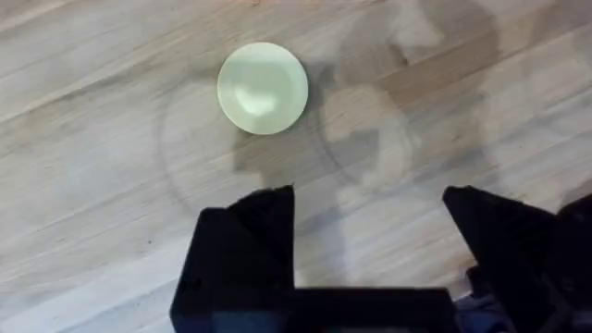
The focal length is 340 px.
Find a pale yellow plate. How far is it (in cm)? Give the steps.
Position in the image: (262, 78)
Endpoints: (217, 88), (307, 88)
Apparent span = 307 - 217 = 90 px
True span ≈ 11.5 cm
Depth = focal length · true span / apparent span = 340 · 11.5 / 90 = 43.4 cm
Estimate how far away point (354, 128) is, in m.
0.459
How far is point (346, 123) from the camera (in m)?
0.456
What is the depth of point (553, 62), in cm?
47.2
